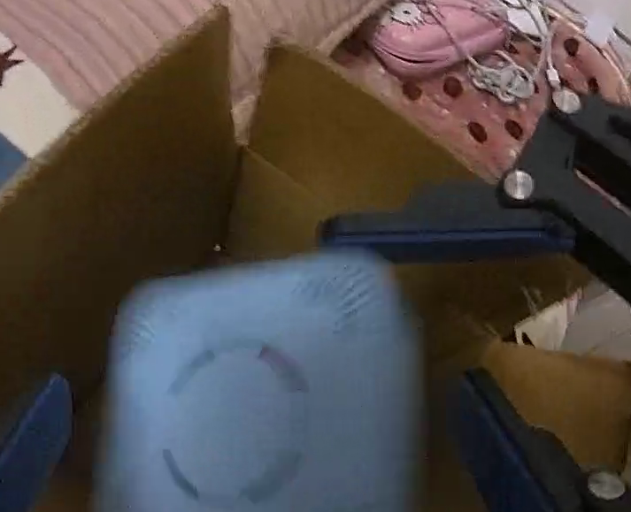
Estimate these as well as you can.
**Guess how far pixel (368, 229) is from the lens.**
around 12.0 centimeters

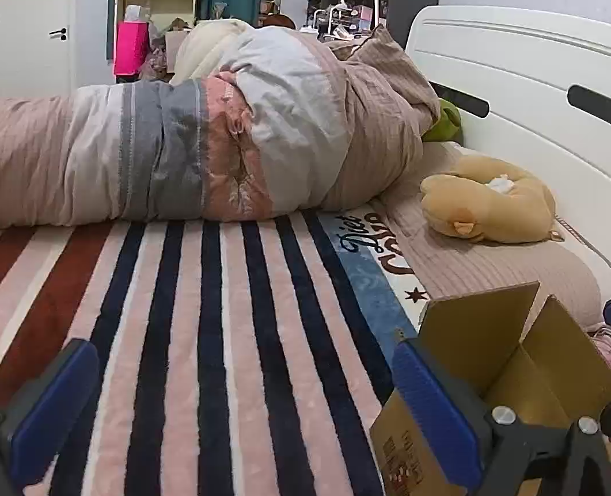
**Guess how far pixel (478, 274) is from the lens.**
around 49.2 centimeters

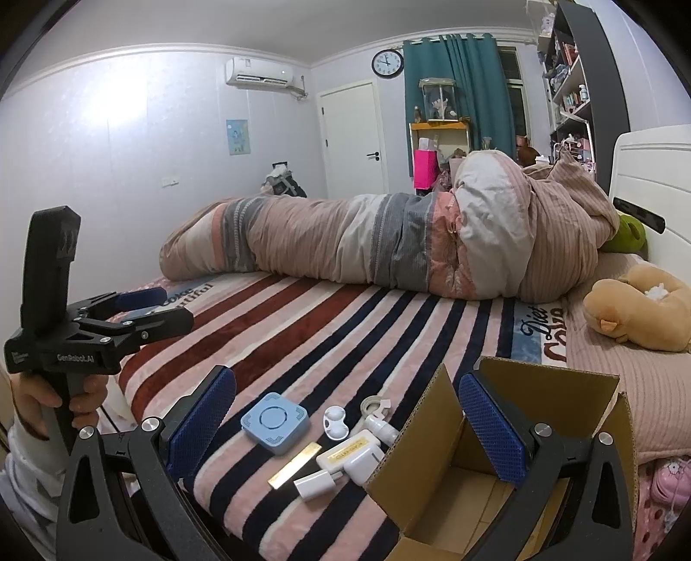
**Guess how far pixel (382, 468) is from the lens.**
around 13.8 centimeters

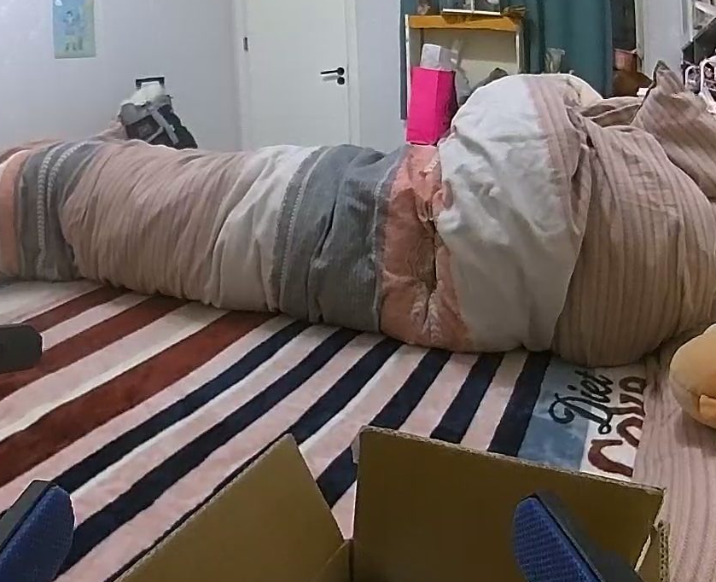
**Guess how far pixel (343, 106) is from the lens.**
around 334.6 centimeters

